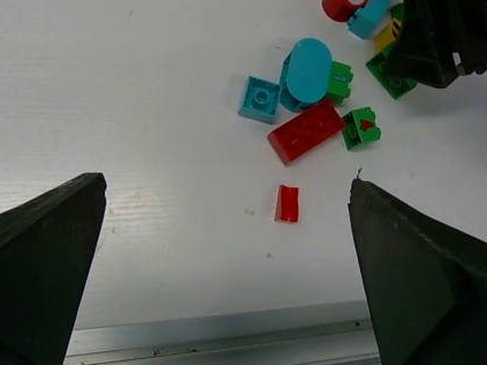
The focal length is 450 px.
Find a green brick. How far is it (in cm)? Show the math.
Pixel: (359, 120)
Opposite edges: (354, 111), (365, 143)
Size in pixels = √((365 - 354)² + (143 - 111)²) = 34 px
True size ≈ 3.0 cm
Depth = focal length × true size / size in pixels = 450 × 3.0 / 34 = 39.7 cm
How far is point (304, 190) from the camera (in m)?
0.41
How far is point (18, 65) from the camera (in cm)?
38.4
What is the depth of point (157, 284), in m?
0.36
